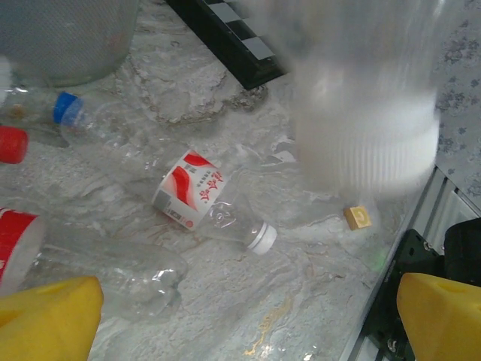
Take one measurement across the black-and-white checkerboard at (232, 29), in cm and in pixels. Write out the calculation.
Physical span: about 7.8 cm
Opposite edges: (210, 50), (245, 18)
Apparent span = sqrt((245 - 210)^2 + (50 - 18)^2) = 47 px
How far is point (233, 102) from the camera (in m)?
0.430
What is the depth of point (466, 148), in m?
0.549
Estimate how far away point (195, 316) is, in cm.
27.2
